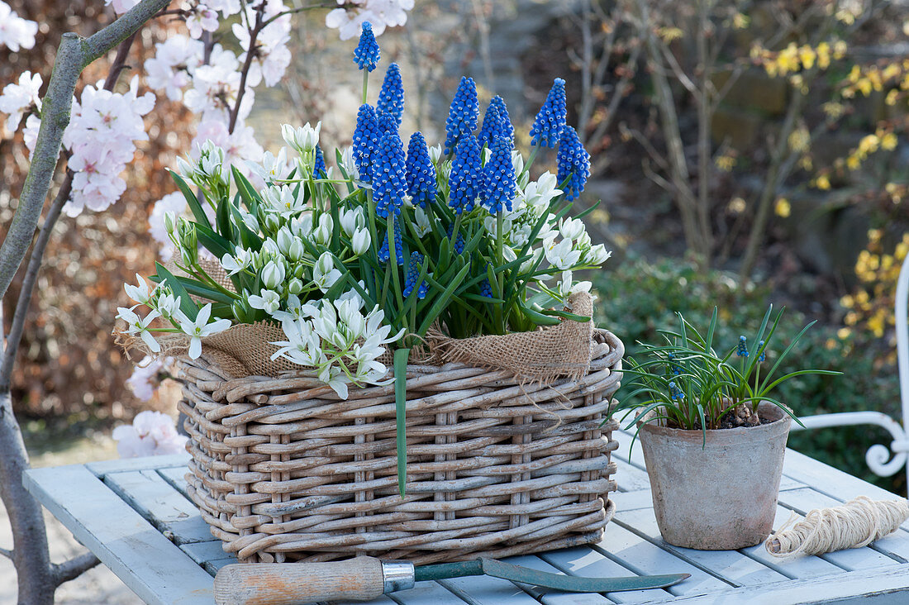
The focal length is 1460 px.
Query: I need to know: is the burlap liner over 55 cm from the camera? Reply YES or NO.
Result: YES
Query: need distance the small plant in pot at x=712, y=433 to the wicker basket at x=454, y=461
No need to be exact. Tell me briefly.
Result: roughly 20 cm
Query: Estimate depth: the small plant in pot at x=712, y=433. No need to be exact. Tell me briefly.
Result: 109 cm or so.
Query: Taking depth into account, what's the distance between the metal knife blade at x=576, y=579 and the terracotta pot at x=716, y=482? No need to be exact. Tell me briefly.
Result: About 14 cm.
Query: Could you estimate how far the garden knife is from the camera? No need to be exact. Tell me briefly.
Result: I'd estimate 103 cm.
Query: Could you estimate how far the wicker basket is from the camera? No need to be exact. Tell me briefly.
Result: About 108 cm from the camera.
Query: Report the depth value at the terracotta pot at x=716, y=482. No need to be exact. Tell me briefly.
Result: It's 110 cm away.
